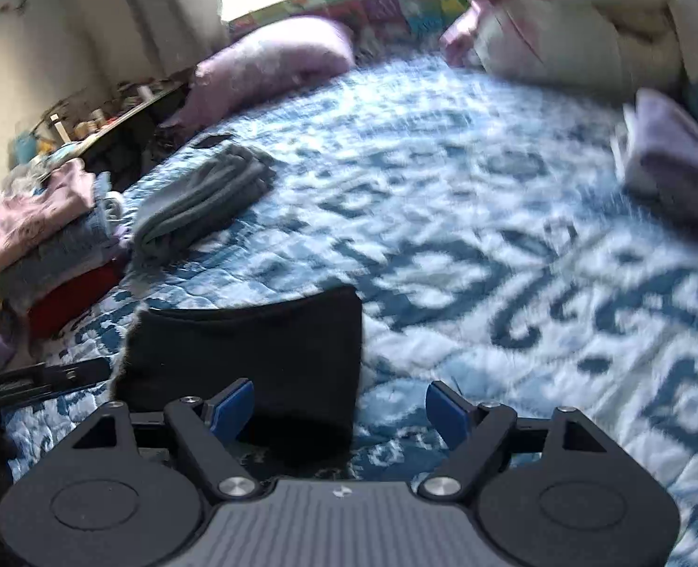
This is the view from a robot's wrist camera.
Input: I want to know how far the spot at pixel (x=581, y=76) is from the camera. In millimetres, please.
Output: 564 mm.
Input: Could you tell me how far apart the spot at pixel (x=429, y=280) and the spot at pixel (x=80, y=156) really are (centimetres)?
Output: 139.3 cm.
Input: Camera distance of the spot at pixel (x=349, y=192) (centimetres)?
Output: 44.7 cm.
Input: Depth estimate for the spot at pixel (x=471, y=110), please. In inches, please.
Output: 23.3 in.
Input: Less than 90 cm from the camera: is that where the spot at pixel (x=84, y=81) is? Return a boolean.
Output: False
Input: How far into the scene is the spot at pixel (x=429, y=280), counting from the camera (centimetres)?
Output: 30.4 cm.
